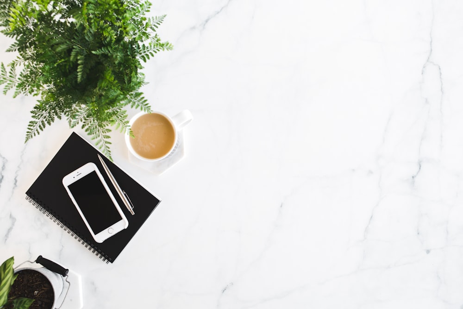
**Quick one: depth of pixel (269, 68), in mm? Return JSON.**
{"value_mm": 961}

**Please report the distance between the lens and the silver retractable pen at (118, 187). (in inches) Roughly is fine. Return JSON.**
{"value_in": 36}

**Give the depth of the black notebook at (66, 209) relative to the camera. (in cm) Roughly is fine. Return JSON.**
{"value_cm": 93}

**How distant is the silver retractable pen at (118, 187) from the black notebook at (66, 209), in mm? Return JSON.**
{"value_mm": 106}

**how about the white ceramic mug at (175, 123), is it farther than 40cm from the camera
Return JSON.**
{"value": true}

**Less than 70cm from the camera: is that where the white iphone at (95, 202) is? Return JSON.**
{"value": false}

